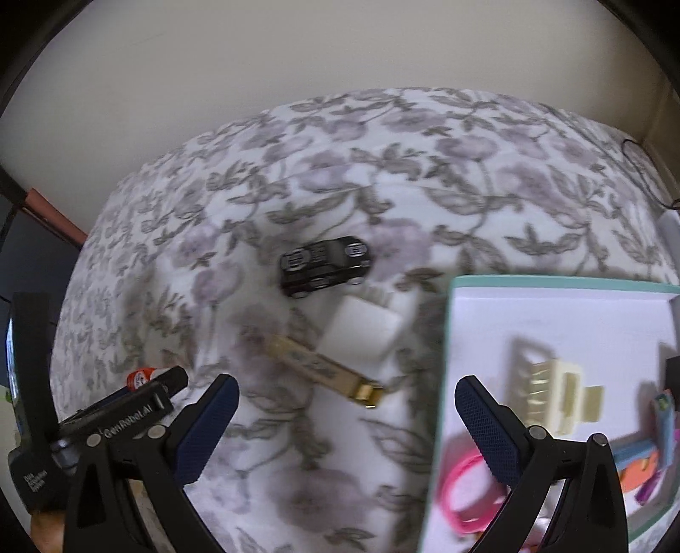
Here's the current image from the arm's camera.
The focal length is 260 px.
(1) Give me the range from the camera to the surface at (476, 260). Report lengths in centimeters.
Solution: 17.6 cm
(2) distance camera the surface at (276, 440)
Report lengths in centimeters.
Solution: 16.6 cm
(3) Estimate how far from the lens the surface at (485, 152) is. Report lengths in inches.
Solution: 8.2 in
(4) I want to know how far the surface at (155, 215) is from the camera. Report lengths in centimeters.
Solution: 32.2 cm
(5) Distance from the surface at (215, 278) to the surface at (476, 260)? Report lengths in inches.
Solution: 9.0 in
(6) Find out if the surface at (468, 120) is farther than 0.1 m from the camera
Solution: yes
